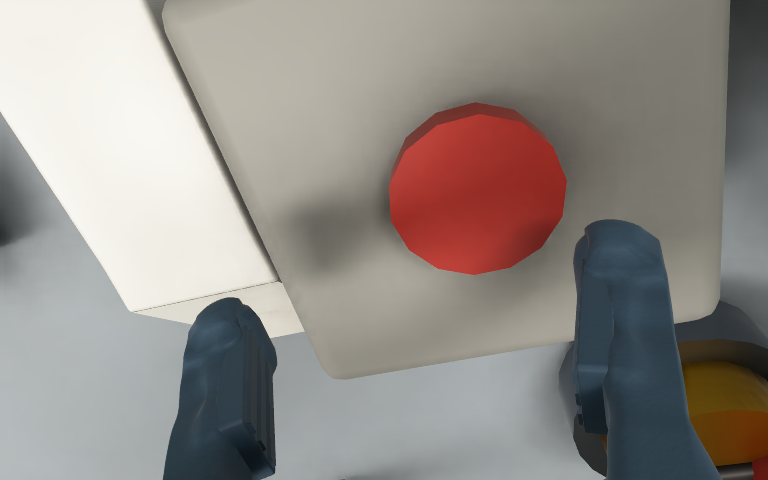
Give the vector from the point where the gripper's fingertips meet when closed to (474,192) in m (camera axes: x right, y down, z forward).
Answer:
(0.015, -0.025, 0.004)

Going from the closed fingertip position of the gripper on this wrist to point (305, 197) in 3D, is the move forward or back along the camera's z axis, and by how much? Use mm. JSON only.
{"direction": "forward", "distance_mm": 19}

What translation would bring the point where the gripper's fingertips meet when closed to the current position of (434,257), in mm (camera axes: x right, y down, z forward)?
(7, -9, 15)

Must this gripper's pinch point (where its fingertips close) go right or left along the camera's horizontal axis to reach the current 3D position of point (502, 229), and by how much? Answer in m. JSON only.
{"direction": "right", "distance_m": 0.023}

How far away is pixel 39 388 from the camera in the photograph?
0.30 meters

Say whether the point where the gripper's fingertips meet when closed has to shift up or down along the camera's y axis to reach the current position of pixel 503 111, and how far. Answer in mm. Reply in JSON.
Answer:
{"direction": "up", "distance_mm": 44}

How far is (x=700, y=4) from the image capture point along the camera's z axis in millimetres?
112

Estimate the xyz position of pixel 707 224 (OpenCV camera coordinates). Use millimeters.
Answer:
(87, -4, 138)

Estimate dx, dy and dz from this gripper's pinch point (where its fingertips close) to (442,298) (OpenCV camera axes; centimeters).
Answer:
(1.1, 0.4, 3.3)

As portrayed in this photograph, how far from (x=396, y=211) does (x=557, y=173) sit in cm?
4.0

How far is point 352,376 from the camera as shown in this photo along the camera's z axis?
175 mm

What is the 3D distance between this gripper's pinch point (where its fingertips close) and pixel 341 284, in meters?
0.04

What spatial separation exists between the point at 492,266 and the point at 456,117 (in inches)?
1.63

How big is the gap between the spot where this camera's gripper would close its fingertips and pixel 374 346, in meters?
0.05

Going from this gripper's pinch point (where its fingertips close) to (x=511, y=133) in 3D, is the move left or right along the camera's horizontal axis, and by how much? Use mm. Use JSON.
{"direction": "right", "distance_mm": 23}

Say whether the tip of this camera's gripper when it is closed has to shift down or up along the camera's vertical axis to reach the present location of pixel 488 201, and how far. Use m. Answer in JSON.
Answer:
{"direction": "up", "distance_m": 0.023}

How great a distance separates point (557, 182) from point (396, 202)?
0.129 ft

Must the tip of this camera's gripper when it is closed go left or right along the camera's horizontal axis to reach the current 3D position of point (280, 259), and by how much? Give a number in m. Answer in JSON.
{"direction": "left", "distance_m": 0.038}

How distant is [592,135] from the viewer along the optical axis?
0.419 ft

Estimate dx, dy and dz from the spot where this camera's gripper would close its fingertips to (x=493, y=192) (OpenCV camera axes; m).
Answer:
(0.020, -0.025, 0.004)
